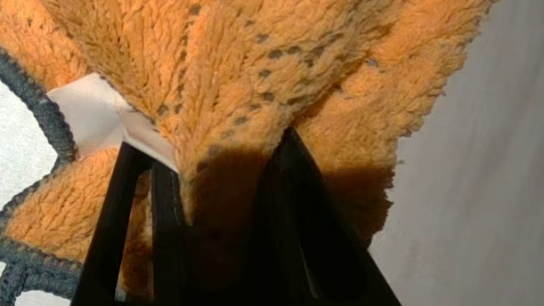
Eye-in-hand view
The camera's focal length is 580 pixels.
- greater camera distance (point column 502, row 68, point column 319, row 137): point column 502, row 68
- greater camera distance (point column 78, row 157, point column 534, row 92): point column 534, row 92
- greater camera distance (point column 497, row 100, point column 84, row 18): point column 497, row 100
- point column 78, row 157 → point column 534, row 92 length (mm): 196
- point column 456, row 199 distance from lens (mm): 245
- real distance point column 497, row 100 to point column 84, row 18 (mm): 186
- 3D dist point column 319, row 137 to point column 456, row 199 (mm): 129
